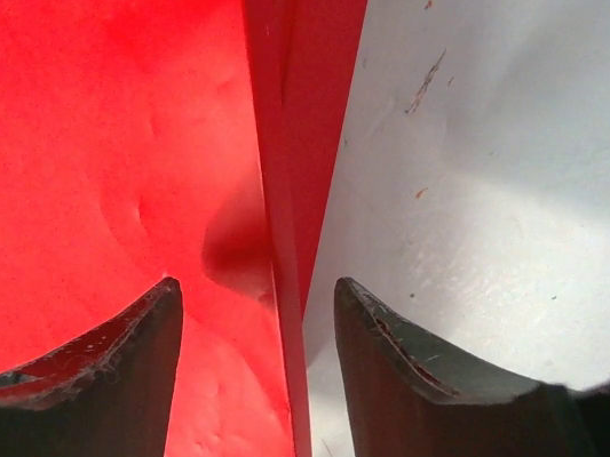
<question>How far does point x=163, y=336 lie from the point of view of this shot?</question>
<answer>11.8cm</answer>
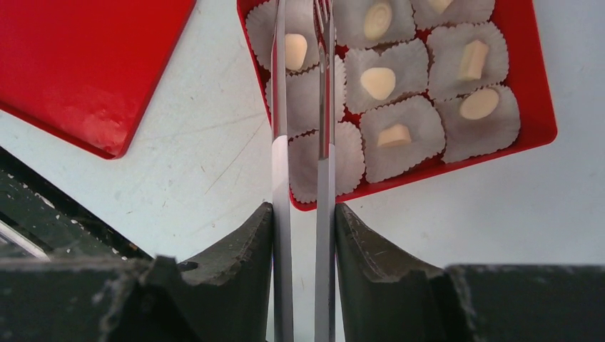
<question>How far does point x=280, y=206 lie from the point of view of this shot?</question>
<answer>13.5cm</answer>
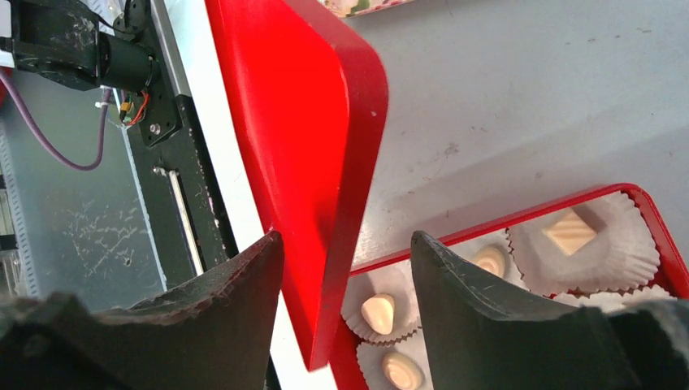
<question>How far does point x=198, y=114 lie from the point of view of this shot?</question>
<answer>43.9cm</answer>
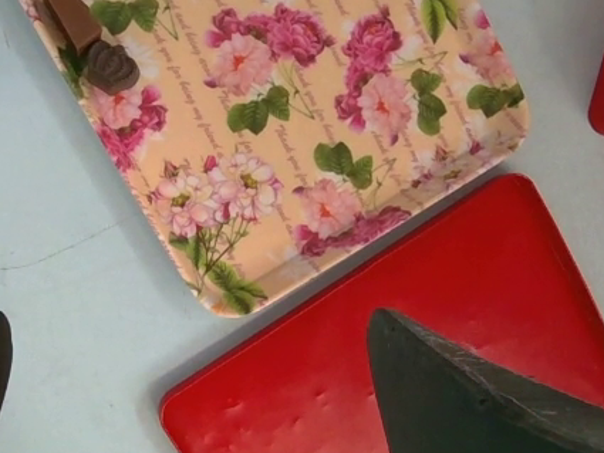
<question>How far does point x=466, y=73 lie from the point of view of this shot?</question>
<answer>37.0cm</answer>
